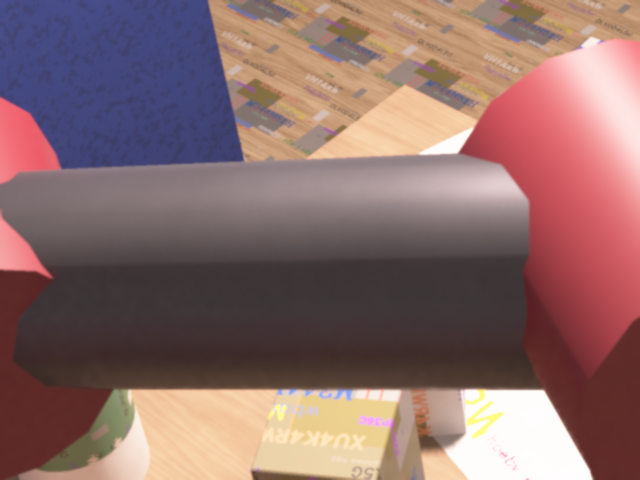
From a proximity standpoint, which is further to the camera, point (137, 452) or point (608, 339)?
point (137, 452)

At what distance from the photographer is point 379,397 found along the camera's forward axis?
954 mm

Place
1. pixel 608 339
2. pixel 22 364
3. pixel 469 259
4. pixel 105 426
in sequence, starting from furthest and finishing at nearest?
pixel 105 426 > pixel 22 364 > pixel 469 259 > pixel 608 339

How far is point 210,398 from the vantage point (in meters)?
1.142

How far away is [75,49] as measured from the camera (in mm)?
1422

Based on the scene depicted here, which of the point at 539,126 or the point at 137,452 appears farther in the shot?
the point at 137,452

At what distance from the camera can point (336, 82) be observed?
102.31 inches

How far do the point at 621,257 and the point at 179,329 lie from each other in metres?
0.167

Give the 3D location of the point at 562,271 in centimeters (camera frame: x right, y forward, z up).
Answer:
(7.7, 60.8, -1.0)

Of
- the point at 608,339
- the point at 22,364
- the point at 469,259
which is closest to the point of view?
the point at 608,339

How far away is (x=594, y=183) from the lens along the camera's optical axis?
2.015ft

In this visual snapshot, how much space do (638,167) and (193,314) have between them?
165mm

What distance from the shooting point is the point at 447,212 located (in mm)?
640

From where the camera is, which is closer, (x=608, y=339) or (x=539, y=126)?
(x=608, y=339)

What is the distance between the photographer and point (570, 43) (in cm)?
258.6

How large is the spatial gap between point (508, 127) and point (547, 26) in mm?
2003

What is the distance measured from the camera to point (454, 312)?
2.083 ft

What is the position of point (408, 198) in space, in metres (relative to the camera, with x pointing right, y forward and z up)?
(0.030, 0.648, 0.014)

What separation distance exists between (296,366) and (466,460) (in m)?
0.425

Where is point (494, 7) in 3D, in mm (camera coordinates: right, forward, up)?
(244, 2672, 326)

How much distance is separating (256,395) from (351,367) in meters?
0.481

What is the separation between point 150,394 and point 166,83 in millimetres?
415

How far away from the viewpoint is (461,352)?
64.3 centimetres
